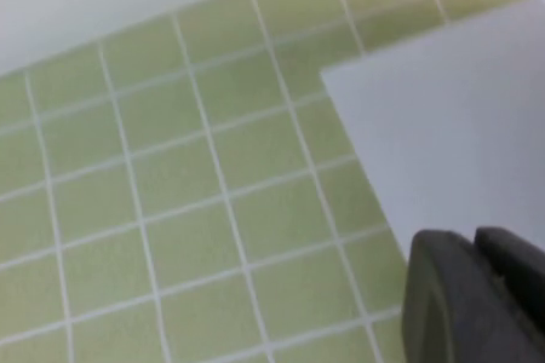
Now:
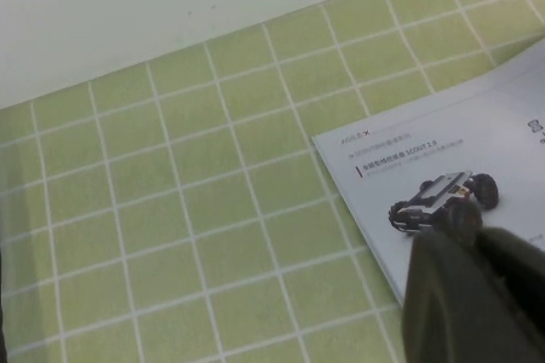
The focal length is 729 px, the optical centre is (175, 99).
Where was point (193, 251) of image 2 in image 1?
[158, 312]
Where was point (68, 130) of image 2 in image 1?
[1, 138]
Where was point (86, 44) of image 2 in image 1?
[15, 28]
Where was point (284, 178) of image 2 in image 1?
[277, 209]
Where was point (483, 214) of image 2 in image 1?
hidden
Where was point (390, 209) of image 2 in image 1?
hidden
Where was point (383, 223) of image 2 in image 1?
hidden
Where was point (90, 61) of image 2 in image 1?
[24, 48]
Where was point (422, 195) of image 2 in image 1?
hidden
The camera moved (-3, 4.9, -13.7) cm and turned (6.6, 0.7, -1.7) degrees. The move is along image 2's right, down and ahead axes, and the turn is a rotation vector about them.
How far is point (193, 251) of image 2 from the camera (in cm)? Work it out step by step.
Match in image 1: (158, 312)
Lens distortion: small
Without the rotation = (158, 312) rotated by (-6.6, -0.7, 1.7) degrees = (140, 406)
Parallax in y = 406 - 251 = 155 px
Pixels from centre = 406 - 99 = 307 px
Depth = (focal length × move down - pixels from centre × move ahead) / parallax = (729 × 4.9 - 307 × (-13.7)) / 155 = (3572.1 - (-4205.9)) / 155 = 7778 / 155 = 50.2 cm
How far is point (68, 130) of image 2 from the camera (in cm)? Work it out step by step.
Match in image 1: (1, 138)
Lens distortion: small
Without the rotation = (1, 138) rotated by (-6.6, -0.7, 1.7) degrees = (-13, 218)
Parallax in y = 218 - 130 = 88 px
Pixels from centre = 218 - 99 = 119 px
Depth = (focal length × move down - pixels from centre × move ahead) / parallax = (729 × 4.9 - 119 × (-13.7)) / 88 = (3572.1 - (-1630.3)) / 88 = 5202.4 / 88 = 59.1 cm
